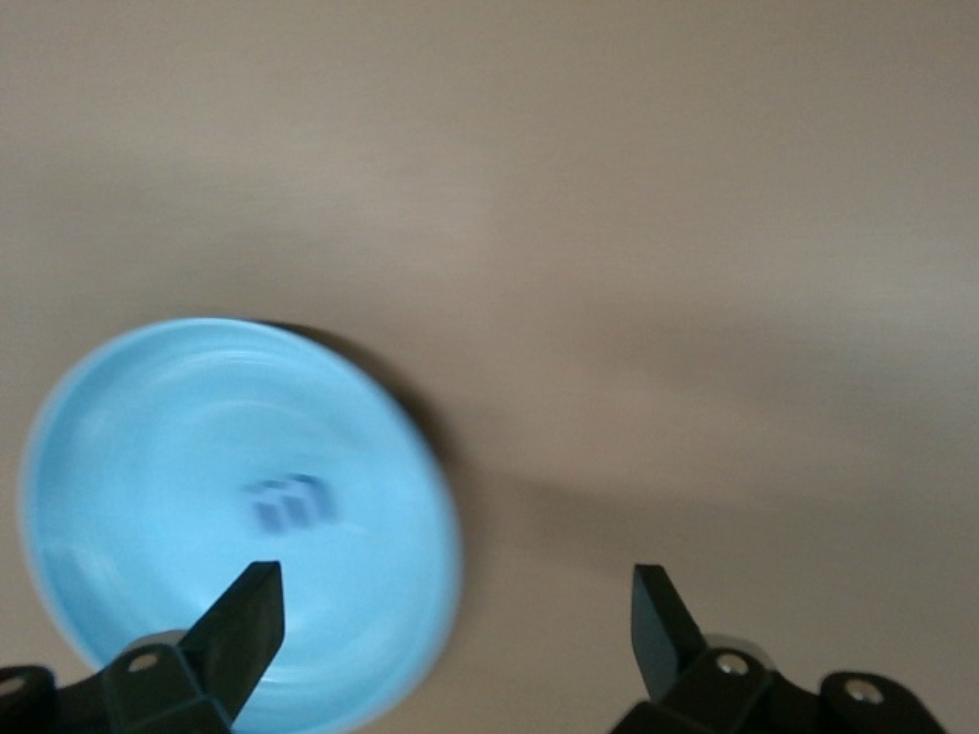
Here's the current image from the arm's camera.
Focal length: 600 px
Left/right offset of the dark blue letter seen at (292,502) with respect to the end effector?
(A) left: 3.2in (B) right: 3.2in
(A)
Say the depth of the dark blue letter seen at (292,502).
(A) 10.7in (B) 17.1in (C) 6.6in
(A)
